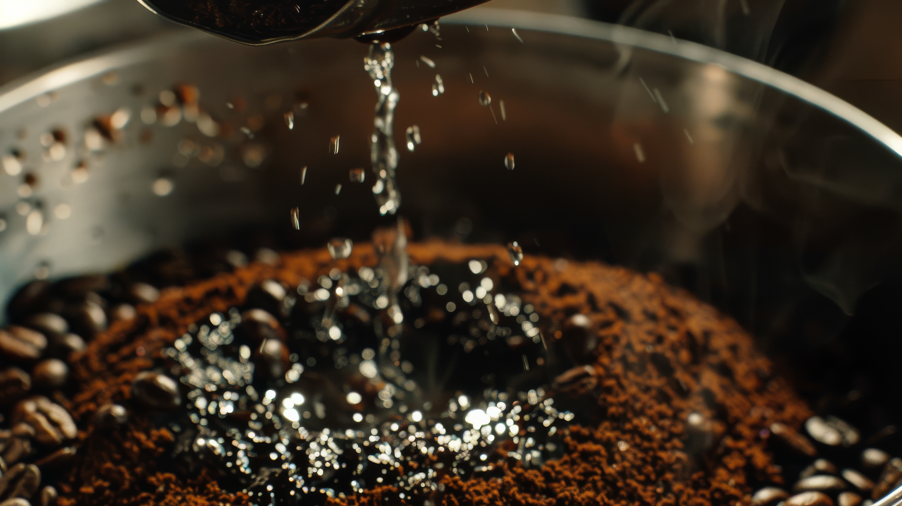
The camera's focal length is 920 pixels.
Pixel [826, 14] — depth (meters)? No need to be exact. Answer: 0.17
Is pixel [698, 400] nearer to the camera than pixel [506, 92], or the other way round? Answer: pixel [698, 400]
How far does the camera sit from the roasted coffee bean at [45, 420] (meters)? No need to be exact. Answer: 0.15
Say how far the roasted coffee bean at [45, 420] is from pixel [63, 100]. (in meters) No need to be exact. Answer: 0.06
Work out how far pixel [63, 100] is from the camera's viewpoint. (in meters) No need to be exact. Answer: 0.17
